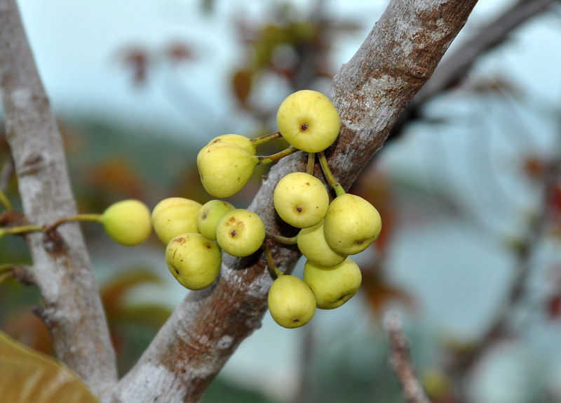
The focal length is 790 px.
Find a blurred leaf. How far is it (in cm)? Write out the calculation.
Position in the image: (124, 287)
Opposite edges: (103, 302), (151, 271)
Apparent span = sqrt((151 - 103)**2 + (302 - 271)**2) = 57 px
Actual span ~ 2.8 cm
Depth = focal length * actual span / apparent span = 790 * 2.8 / 57 = 38.8 cm
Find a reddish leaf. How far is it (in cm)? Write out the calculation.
Position in the image: (242, 85)
Opposite edges: (241, 104), (243, 69)
Apparent span = sqrt((243 - 241)**2 + (104 - 69)**2) = 35 px
Actual span ~ 2.1 cm
Depth = focal length * actual span / apparent span = 790 * 2.1 / 35 = 47.4 cm
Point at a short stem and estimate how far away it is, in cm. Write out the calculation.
Position in the image: (76, 219)
Opposite edges: (49, 226), (101, 215)
Apparent span = sqrt((101 - 49)**2 + (226 - 215)**2) = 53 px
Actual span ~ 1.7 cm
Depth = focal length * actual span / apparent span = 790 * 1.7 / 53 = 25.3 cm
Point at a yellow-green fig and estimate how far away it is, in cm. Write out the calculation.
Position in the image: (308, 121)
Opposite edges: (282, 101), (334, 140)
Apparent span = sqrt((334 - 282)**2 + (140 - 101)**2) = 65 px
Actual span ~ 1.6 cm
Depth = focal length * actual span / apparent span = 790 * 1.6 / 65 = 19.4 cm
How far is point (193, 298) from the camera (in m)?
0.22
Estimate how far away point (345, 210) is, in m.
0.20
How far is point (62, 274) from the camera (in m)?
0.25
